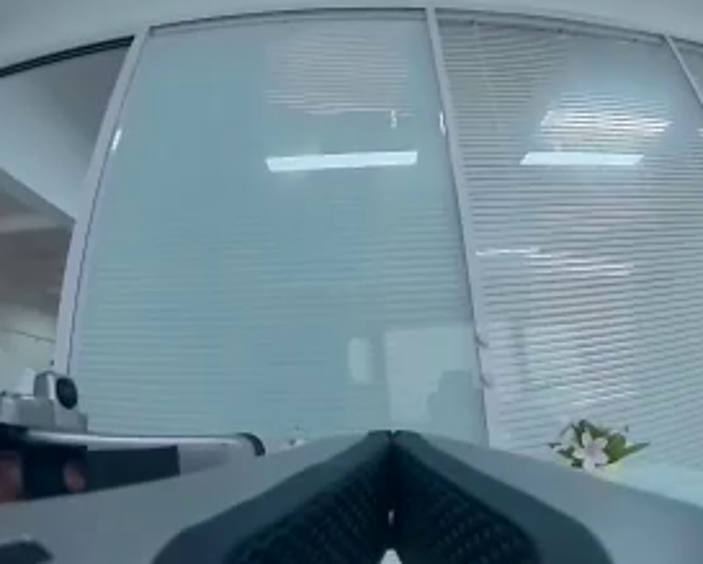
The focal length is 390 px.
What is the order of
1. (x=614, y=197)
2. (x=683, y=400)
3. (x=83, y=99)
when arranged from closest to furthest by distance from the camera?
(x=683, y=400), (x=614, y=197), (x=83, y=99)

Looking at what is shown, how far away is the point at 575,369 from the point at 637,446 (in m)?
0.279

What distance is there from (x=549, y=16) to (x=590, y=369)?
1.338 meters

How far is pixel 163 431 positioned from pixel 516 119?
1.358 metres

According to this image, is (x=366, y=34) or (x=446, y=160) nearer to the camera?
(x=446, y=160)

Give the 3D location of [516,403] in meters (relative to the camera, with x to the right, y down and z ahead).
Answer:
(0.399, 0.306, 0.893)

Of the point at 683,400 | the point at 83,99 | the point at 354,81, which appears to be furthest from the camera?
the point at 83,99

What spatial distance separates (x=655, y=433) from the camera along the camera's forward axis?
83.9 centimetres

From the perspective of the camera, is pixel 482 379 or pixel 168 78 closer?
pixel 482 379

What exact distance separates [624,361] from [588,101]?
2.936 ft

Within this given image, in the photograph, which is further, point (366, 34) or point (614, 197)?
point (366, 34)

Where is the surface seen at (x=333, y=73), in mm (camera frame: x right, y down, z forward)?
(-70, -688, 1176)

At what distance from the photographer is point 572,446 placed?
713 millimetres

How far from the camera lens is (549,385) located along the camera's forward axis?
89.8 centimetres

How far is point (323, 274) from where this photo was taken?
3.284 feet

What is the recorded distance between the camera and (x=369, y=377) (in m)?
0.933

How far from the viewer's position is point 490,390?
89.8 cm

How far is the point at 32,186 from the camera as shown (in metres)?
1.756

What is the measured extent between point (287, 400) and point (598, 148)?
121.1 cm

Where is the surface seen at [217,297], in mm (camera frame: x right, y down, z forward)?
(-348, 43, 995)

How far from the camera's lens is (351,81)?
1.164 meters

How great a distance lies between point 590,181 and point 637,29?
0.912 metres

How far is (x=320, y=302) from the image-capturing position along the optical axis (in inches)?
38.68
